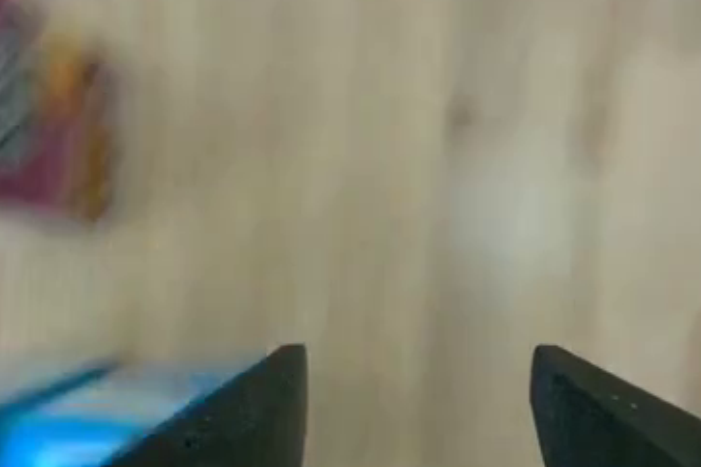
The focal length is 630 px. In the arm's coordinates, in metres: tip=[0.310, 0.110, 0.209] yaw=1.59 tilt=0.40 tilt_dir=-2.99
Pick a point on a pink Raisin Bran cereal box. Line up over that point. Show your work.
Pink Raisin Bran cereal box: pixel (26, 149)
Spot straight below the gripper: (410, 321)
Offset right in the image ≈ -0.121 m
Offset up in the image ≈ 0.058 m
Image right, in the arm's axes = (cos(yaw), sin(yaw)) = (cos(1.59), sin(1.59)) = (-0.019, 1.000)
Image up, in the arm's axes = (-sin(yaw), cos(yaw)) = (-1.000, -0.019)
Move = offset right × image right + offset up × image up = -0.121 × (-0.019, 1.000) + 0.058 × (-1.000, -0.019) = (-0.056, -0.122) m
Target = tip + move = (0.310, 0.110) + (-0.056, -0.122) = (0.254, -0.012) m
Distance to move = √((-0.056)² + (-0.122)²) = 0.134 m
Lined up to begin with (within 0.02 m)? 0.134 ≥ 0.02, so no
